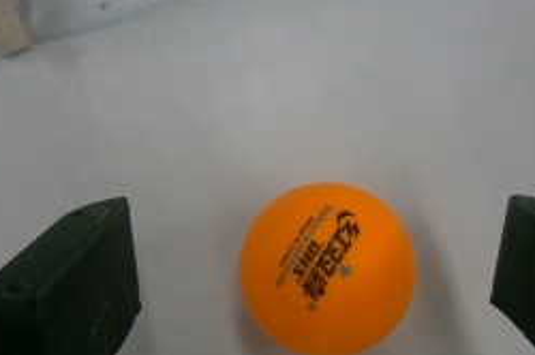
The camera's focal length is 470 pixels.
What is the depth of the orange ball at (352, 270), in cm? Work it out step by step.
Physical span ≈ 3.6 cm
Opposite edges: (240, 270), (414, 270)
Apparent span = 414 − 240 = 174 px
Depth = focal length × physical span ÷ apparent span = 470 × 3.6 ÷ 174 = 9.7 cm
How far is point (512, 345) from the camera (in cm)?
12.3
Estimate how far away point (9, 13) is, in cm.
12.8
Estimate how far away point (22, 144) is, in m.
0.14
